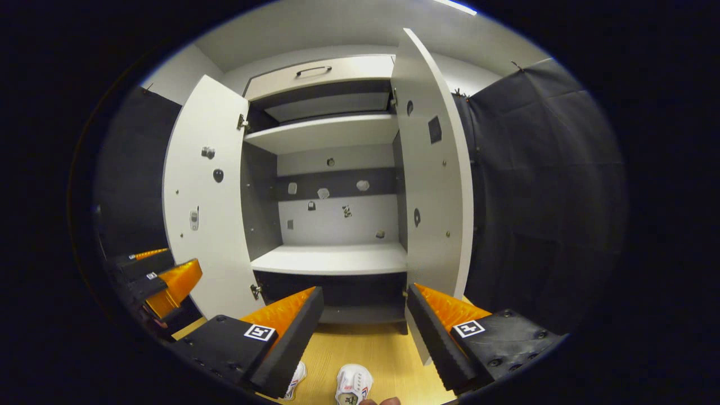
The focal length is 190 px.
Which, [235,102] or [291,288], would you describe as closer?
[235,102]

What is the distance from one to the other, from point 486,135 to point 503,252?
0.839m

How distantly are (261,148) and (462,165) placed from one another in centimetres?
65.5

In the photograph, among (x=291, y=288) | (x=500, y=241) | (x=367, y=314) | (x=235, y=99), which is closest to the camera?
(x=235, y=99)

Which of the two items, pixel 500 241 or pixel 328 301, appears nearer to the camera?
pixel 328 301

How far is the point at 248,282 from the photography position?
421 millimetres

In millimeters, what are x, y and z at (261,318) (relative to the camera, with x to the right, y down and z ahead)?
(-65, 83, 83)

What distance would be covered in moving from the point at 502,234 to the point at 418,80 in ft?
3.430

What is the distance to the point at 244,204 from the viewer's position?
475 millimetres

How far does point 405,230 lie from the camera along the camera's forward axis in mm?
587

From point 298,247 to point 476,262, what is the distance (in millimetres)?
1137

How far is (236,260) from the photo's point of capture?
38.9 centimetres

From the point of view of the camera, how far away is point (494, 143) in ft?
2.714

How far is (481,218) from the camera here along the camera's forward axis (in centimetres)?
100.1

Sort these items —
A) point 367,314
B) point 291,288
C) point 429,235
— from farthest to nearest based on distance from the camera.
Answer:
point 291,288 → point 367,314 → point 429,235

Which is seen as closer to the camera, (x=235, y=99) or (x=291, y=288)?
(x=235, y=99)

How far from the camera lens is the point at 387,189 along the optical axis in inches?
28.21

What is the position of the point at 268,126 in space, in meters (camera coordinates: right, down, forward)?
(-0.370, -0.366, 0.585)

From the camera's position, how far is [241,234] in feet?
1.433

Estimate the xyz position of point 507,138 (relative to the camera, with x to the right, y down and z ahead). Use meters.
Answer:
(0.847, -0.449, 0.711)

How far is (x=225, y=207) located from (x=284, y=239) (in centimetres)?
40.8

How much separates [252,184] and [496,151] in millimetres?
1264

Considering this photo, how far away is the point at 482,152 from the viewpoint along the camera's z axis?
94.2cm
